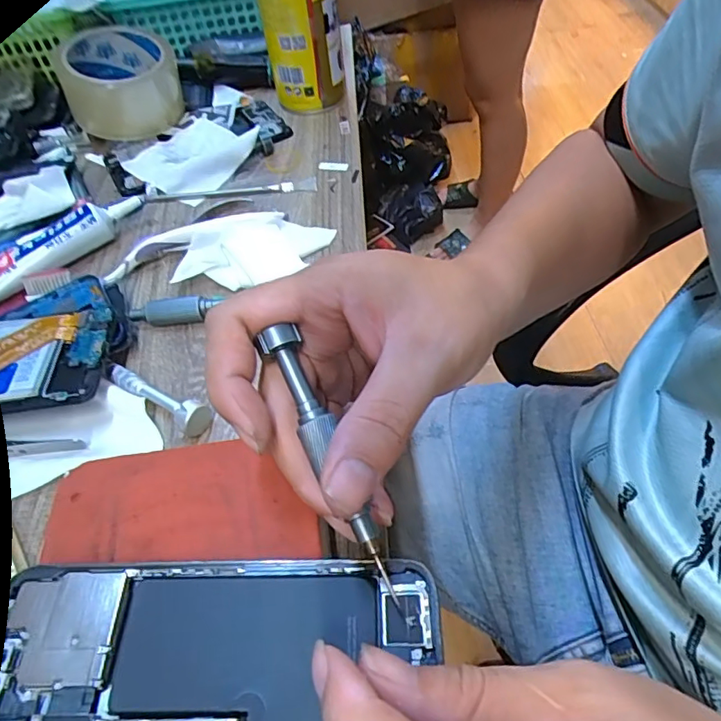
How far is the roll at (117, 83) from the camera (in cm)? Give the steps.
Opposite edges: (58, 80), (180, 81)
Real size parallel to the image plane ~ 11.3 cm
Size in pixels = sqrt((180 - 58)**2 + (81 - 80)**2) = 122 px
Focal length ~ 540 px
Distance = focal length * real size / size in pixels = 540 * 11.3 / 122 = 50.0 cm
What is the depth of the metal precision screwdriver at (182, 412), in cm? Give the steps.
Opposite edges: (108, 377), (211, 425)
Real size parallel to the image plane ~ 6.4 cm
Size in pixels = sqrt((211 - 108)**2 + (425 - 377)**2) = 114 px
Distance = focal length * real size / size in pixels = 540 * 6.4 / 114 = 30.3 cm
